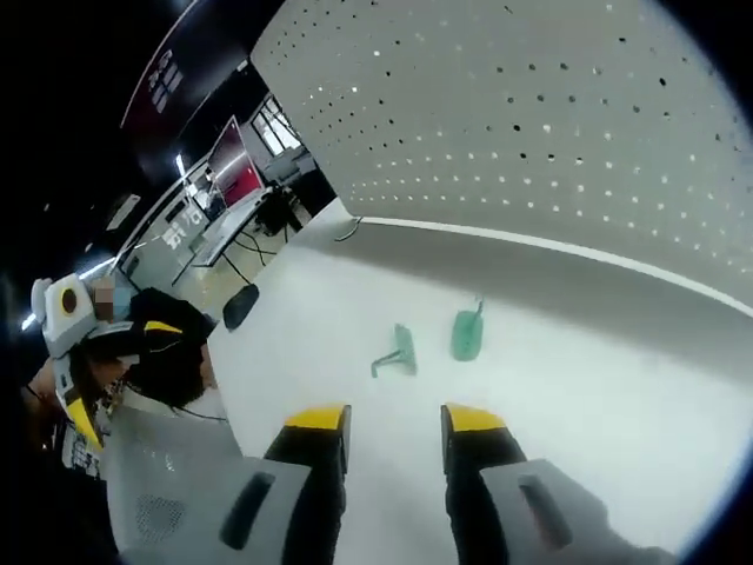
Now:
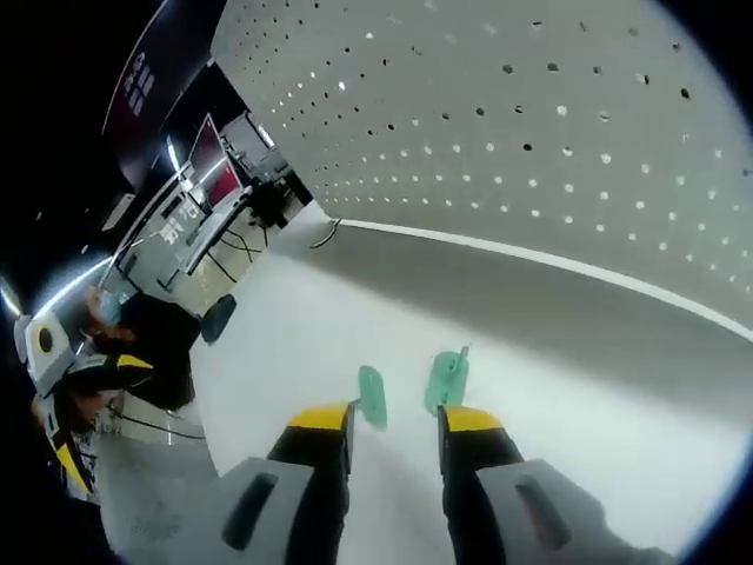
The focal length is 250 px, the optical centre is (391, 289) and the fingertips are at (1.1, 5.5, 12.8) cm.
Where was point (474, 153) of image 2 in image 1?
[481, 158]
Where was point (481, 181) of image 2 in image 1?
[488, 181]
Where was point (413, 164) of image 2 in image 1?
[432, 167]
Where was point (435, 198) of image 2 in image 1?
[447, 195]
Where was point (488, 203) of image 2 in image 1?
[496, 198]
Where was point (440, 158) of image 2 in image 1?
[453, 162]
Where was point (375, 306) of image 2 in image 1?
[400, 284]
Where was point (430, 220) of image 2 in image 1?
[443, 215]
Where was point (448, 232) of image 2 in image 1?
[459, 224]
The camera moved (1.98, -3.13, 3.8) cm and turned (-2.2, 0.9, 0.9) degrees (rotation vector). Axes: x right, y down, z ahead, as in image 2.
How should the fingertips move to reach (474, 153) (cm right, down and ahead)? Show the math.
In image 1: (481, 158)
Lens distortion: too large to triangulate
Estimated depth ≈ 14.6 cm
Right of the camera ≈ 5.7 cm
Down from the camera ≈ -9.3 cm
From the fingertips = (right, down, depth) − fingertips = (5.7, -9.3, 14.6) − (1.1, 5.5, 12.8) = (4.6, -14.8, 1.8) cm
Between the fingers? no
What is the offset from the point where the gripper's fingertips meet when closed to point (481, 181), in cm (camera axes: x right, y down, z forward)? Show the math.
In image 1: (488, 181)
Lens distortion: too large to triangulate
Estimated depth ≈ 16.2 cm
Right of the camera ≈ 6.6 cm
Down from the camera ≈ -7.9 cm
From the fingertips = (right, down, depth) − fingertips = (6.6, -7.9, 16.2) − (1.1, 5.5, 12.8) = (5.5, -13.4, 3.4) cm
Between the fingers? no
